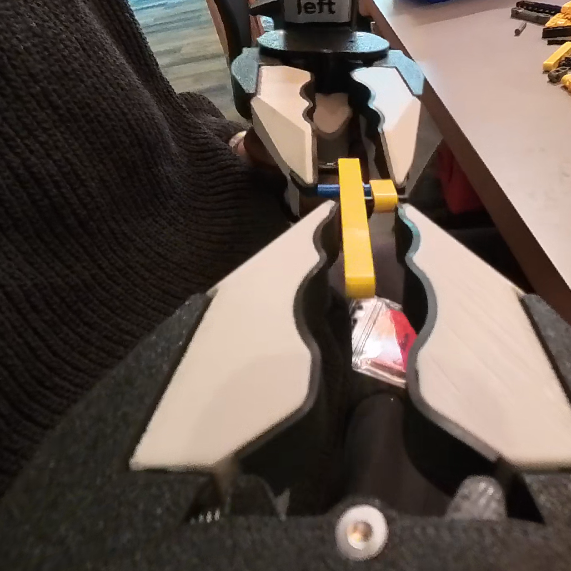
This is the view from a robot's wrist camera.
**Compared with the long beam located at x=354, y=237, is pixel x=323, y=284 farther from the camera? Answer yes or no.**
no

**Tell me the depth offset from pixel x=57, y=479 to pixel x=198, y=330. In mm, please. Number only.**
21

**Between pixel x=68, y=42 and pixel x=313, y=41, which is further from where the shot was taken?**
pixel x=313, y=41

**Between pixel x=201, y=57 and pixel x=399, y=178, which is at greater depth?**
pixel x=201, y=57

